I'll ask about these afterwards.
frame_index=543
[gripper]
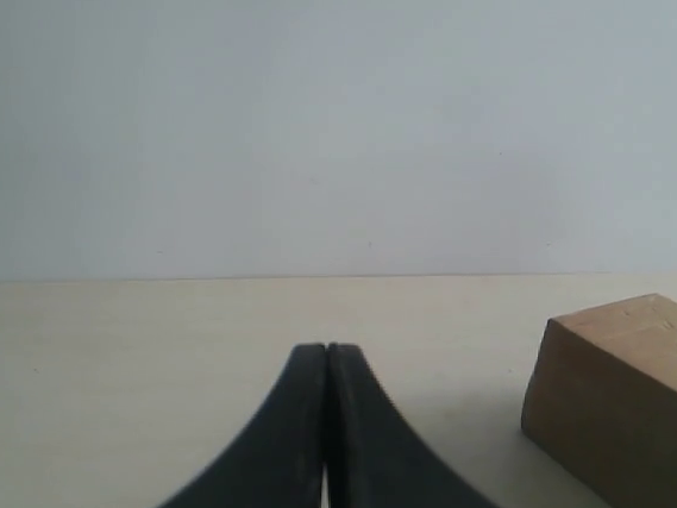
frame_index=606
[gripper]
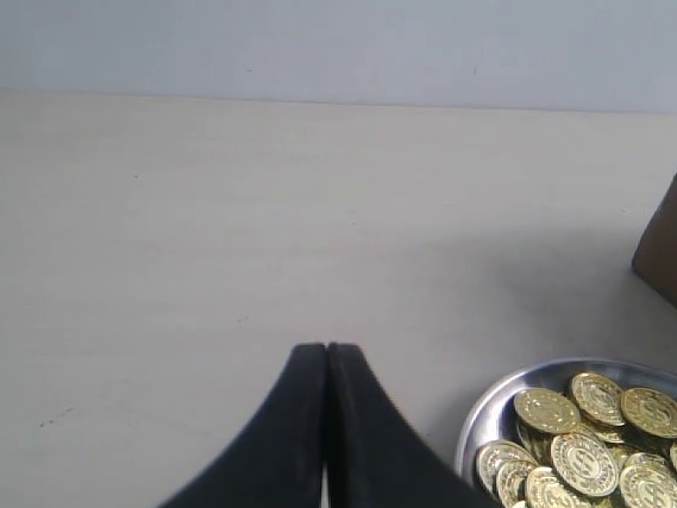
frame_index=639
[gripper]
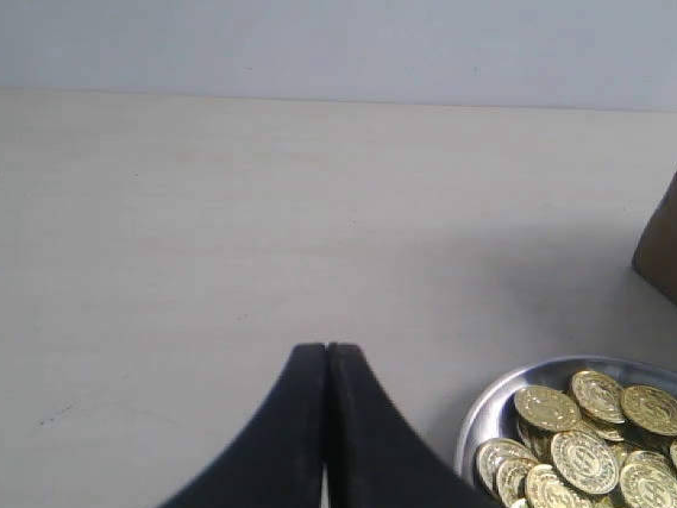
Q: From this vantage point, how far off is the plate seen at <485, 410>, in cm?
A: 32.1 cm
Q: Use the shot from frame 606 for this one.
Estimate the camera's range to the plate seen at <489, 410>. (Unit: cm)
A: 32.3 cm
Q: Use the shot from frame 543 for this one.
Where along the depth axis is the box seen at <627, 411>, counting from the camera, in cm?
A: 40.5 cm
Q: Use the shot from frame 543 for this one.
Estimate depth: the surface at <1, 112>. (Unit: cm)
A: 59.3 cm
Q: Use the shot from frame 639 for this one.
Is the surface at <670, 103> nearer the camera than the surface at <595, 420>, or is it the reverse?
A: The surface at <595, 420>
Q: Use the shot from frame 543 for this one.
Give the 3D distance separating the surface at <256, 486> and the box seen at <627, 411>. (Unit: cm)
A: 40.0 cm
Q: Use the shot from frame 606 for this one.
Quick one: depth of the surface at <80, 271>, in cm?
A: 41.1 cm
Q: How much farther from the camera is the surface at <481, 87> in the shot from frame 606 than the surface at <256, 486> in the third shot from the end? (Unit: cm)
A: 61.5 cm
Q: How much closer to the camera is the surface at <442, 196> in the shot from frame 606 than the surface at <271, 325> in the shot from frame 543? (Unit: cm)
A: 9.5 cm
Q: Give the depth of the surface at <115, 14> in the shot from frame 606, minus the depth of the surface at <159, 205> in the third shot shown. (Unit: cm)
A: 12.4 cm
